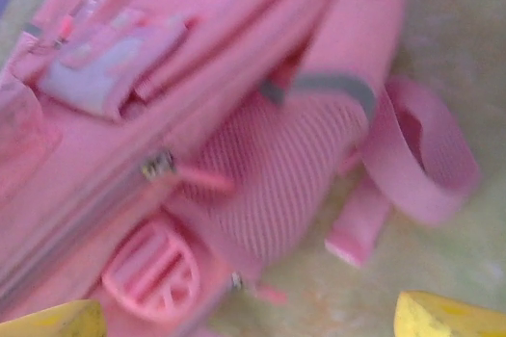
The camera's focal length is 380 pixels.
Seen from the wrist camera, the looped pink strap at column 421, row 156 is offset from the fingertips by 9 cm to the right.
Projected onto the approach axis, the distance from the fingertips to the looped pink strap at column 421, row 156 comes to 10 cm.
